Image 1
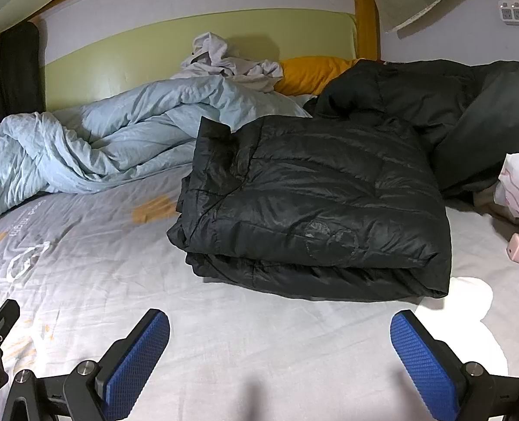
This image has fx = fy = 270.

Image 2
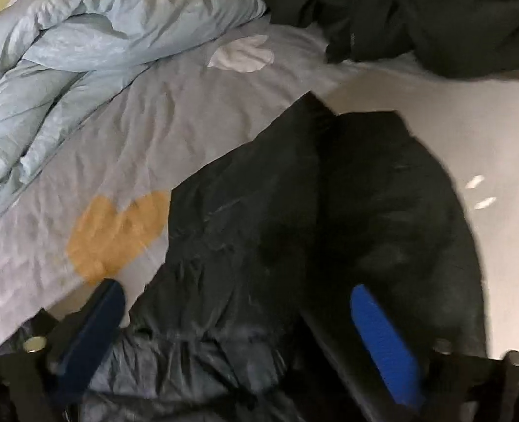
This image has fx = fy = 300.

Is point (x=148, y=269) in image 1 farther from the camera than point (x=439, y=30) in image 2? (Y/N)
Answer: Y
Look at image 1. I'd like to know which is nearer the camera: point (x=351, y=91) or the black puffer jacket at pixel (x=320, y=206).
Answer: black puffer jacket at pixel (x=320, y=206)
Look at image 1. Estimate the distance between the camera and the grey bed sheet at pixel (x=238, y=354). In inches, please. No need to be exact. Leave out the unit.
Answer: 8
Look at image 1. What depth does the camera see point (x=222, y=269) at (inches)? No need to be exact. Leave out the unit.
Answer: 11
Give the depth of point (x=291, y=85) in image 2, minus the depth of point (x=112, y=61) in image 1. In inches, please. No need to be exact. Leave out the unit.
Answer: -21
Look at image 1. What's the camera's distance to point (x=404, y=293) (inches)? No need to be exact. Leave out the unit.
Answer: 8
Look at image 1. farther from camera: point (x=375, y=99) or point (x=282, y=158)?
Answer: point (x=375, y=99)
